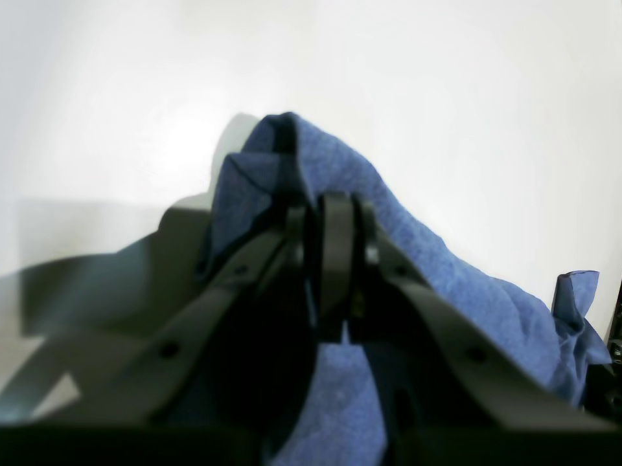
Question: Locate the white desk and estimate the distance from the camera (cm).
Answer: (460, 96), 22.7 centimetres

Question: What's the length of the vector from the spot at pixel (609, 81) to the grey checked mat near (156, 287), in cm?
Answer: Not visible.

